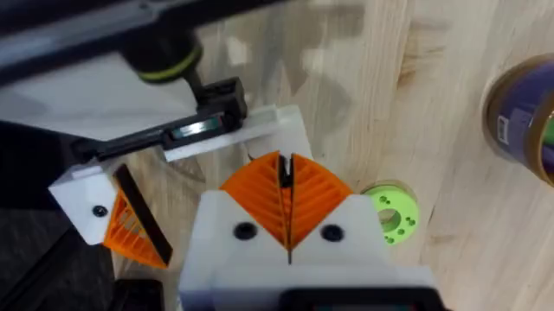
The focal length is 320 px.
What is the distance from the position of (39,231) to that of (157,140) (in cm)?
159.4

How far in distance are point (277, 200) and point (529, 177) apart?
43.1 centimetres

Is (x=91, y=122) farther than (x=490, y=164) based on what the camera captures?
No

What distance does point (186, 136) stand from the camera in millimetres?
186

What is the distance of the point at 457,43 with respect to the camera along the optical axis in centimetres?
36.0

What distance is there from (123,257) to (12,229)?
1334 mm

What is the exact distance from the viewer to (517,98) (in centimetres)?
34.1

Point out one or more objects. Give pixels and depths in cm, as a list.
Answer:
- bucket (524, 112): 32.5 cm
- holder (279, 128): 19.4 cm

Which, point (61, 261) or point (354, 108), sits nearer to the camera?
point (61, 261)

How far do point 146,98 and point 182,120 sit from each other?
3.7cm

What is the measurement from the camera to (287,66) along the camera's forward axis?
0.362m

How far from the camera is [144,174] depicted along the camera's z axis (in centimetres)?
40.8

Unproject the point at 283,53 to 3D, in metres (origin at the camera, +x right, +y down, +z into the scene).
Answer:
(0.003, -0.109, 0.356)

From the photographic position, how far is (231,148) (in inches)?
15.67

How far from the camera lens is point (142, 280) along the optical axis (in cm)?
47.0

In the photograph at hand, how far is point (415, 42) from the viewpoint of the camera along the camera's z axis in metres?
0.357

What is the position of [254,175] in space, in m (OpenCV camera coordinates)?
(-0.015, 0.014, 0.175)
